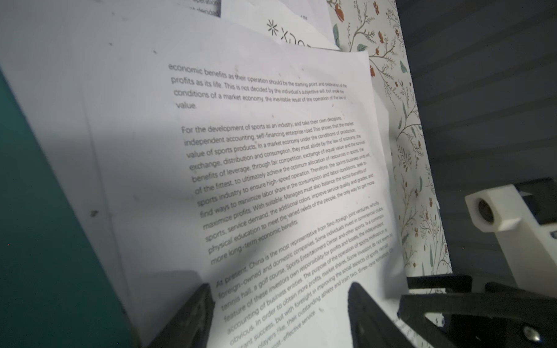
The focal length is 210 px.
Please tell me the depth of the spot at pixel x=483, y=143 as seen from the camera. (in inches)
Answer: 14.5in
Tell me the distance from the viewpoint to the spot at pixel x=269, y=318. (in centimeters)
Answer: 11.5cm
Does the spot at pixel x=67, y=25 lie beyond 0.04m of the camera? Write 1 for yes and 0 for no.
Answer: 1
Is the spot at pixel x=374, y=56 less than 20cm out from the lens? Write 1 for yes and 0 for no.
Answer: 0
